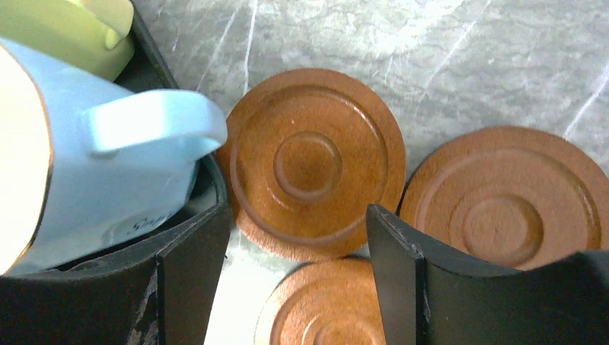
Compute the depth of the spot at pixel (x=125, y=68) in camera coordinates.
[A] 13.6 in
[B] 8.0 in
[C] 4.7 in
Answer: [B] 8.0 in
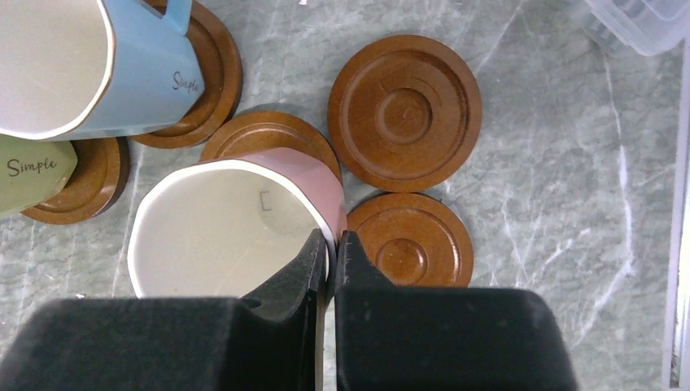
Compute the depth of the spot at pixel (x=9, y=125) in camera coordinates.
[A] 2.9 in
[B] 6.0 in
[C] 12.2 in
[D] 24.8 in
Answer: [B] 6.0 in
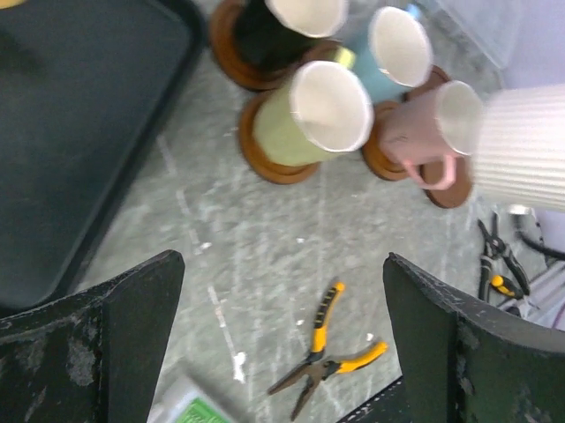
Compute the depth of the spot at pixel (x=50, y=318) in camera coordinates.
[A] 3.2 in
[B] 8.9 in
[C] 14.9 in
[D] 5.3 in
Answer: [A] 3.2 in
